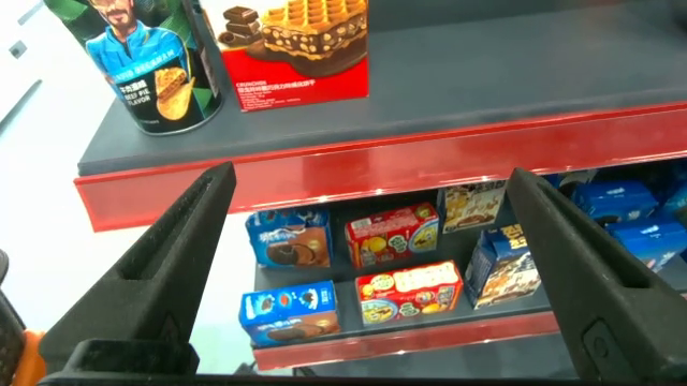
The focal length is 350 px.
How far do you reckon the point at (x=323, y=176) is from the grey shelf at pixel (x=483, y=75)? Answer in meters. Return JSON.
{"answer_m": 0.143}

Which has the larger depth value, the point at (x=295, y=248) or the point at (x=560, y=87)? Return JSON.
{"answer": "point at (x=295, y=248)"}

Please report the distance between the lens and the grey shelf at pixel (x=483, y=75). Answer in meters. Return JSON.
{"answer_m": 0.263}

